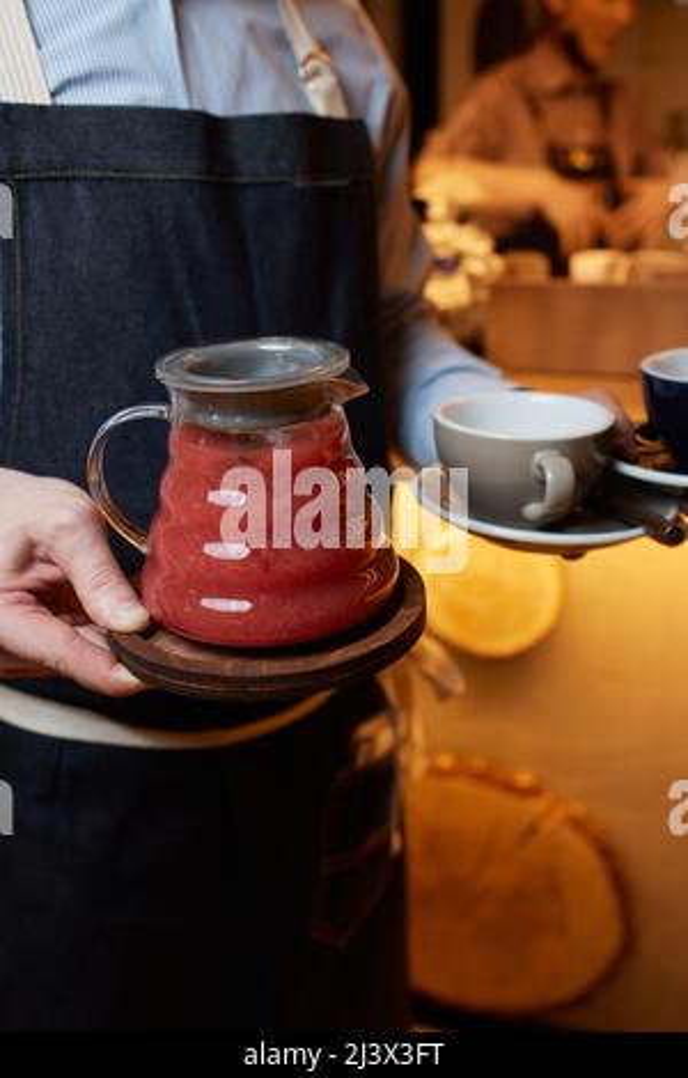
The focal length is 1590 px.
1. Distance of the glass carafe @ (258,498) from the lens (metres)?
0.734 m.
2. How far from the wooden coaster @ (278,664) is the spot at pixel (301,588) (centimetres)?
3.7 cm.
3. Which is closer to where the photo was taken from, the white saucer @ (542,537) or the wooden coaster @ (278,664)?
The wooden coaster.
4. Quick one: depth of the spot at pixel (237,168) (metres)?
0.939 m.
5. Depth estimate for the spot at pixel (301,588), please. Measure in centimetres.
74.2 cm.
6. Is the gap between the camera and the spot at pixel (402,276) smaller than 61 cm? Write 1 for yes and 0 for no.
0
